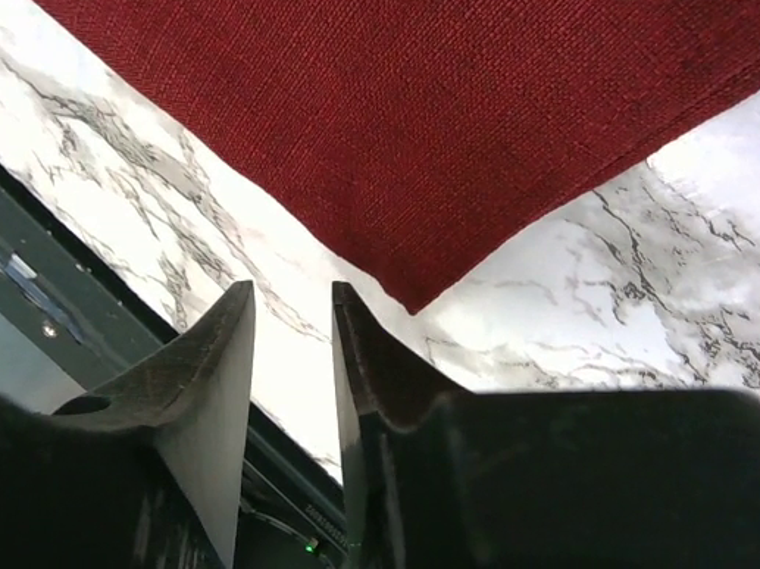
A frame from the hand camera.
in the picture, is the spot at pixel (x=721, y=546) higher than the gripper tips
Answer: No.
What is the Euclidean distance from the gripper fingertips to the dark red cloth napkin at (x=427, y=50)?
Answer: It measures 6.9 cm.
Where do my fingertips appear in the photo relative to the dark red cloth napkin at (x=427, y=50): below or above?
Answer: The fingertips appear below the dark red cloth napkin at (x=427, y=50) in the photo.
